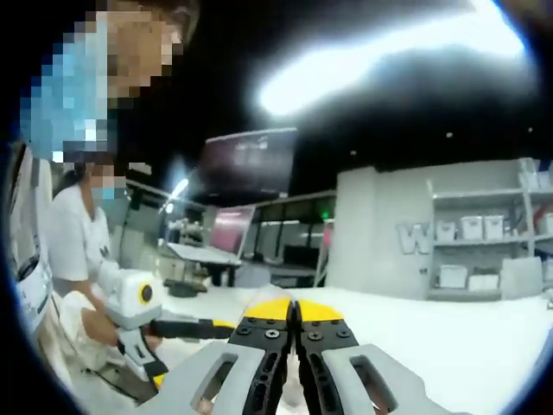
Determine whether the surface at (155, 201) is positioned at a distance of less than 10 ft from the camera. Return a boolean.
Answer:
False
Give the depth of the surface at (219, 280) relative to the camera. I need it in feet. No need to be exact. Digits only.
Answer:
9
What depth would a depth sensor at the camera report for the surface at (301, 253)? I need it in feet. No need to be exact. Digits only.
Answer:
12
